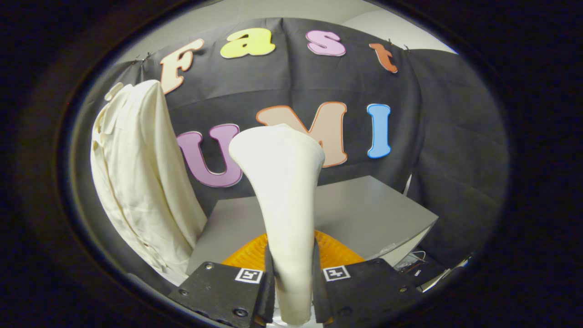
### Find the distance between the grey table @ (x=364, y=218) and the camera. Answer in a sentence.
The camera sees the grey table @ (x=364, y=218) at a depth of 27.9 centimetres.

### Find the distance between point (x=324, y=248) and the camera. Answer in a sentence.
The camera sees point (x=324, y=248) at a depth of 10.0 centimetres.

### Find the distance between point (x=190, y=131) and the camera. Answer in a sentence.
The camera sees point (x=190, y=131) at a depth of 44.4 centimetres.

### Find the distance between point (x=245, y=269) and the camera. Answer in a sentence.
The camera sees point (x=245, y=269) at a depth of 6.6 centimetres.

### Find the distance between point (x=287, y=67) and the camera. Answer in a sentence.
The camera sees point (x=287, y=67) at a depth of 42.9 centimetres.

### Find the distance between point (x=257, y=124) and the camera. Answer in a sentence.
The camera sees point (x=257, y=124) at a depth of 48.5 centimetres.

